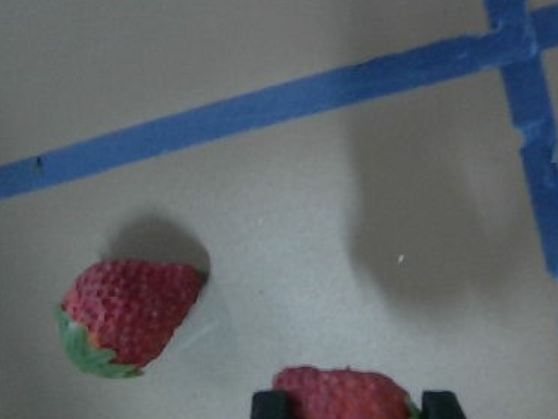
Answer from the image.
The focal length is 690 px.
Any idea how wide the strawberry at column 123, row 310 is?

I'd estimate 3.0 cm.

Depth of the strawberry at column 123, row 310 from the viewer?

I'd estimate 18.1 cm.

